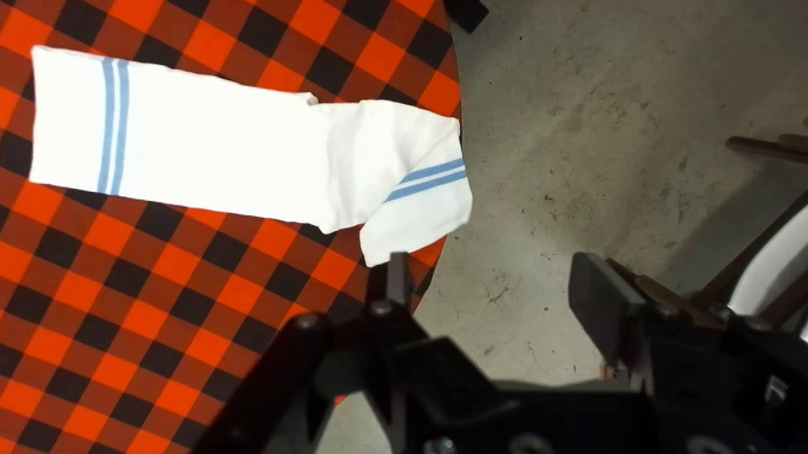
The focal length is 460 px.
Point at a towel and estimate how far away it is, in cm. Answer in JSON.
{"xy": [221, 144], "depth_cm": 51.2}
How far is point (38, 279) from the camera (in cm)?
53.5
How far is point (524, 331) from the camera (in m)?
1.440
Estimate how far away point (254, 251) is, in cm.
54.8
